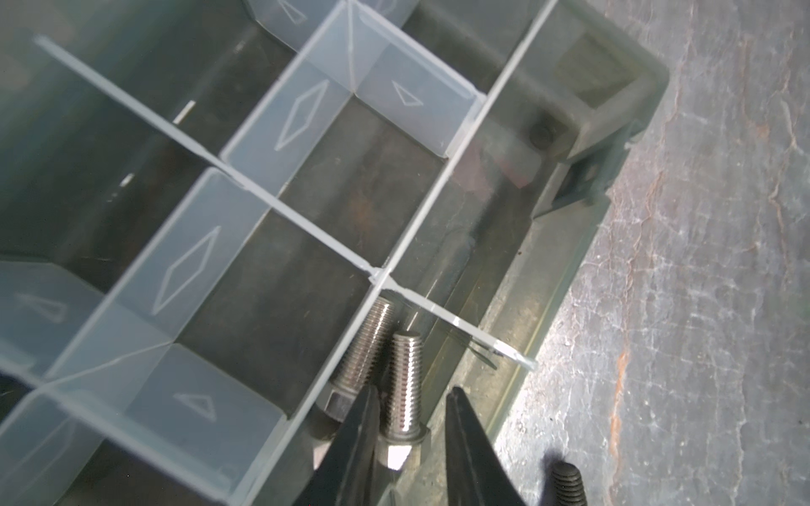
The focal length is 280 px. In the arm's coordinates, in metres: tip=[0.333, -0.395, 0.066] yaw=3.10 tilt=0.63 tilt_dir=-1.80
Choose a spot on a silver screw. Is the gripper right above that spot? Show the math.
Silver screw: at (403, 380)
Going straight down, the gripper lands at: (398, 379)
Gap right in the image: about 0.003 m
Gap up in the image: about -0.001 m
Image right, in the arm's axes = (cos(yaw), sin(yaw)) = (cos(3.10), sin(3.10)) = (-0.999, 0.042)
Image up, in the arm's axes = (-sin(yaw), cos(yaw)) = (-0.042, -0.999)
Move = gap right * image right + gap up * image up = 0.003 * (-0.999, 0.042) + (-0.001) * (-0.042, -0.999) = (-0.003, 0.001) m
New position = tip + move = (0.333, -0.395) + (-0.003, 0.001) = (0.330, -0.394) m
Distance to move = sqrt((-0.003)^2 + 0.001^2) = 0.003 m
Lined up (within 0.02 m)? 0.003 < 0.02, so yes
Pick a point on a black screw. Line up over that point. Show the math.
Black screw: at (567, 482)
Going straight down, the gripper lands at: (398, 379)
Gap right in the image: about 0.086 m
Gap up in the image: about -0.052 m
Image right, in the arm's axes = (cos(yaw), sin(yaw)) = (cos(3.10), sin(3.10)) = (-0.999, 0.042)
Image up, in the arm's axes = (-sin(yaw), cos(yaw)) = (-0.042, -0.999)
Move = gap right * image right + gap up * image up = 0.086 * (-0.999, 0.042) + (-0.052) * (-0.042, -0.999) = (-0.084, 0.056) m
New position = tip + move = (0.333, -0.395) + (-0.084, 0.056) = (0.249, -0.339) m
Distance to move = sqrt((-0.084)^2 + 0.056^2) = 0.101 m
Lined up to begin with (within 0.02 m)? 0.101 >= 0.02, so no
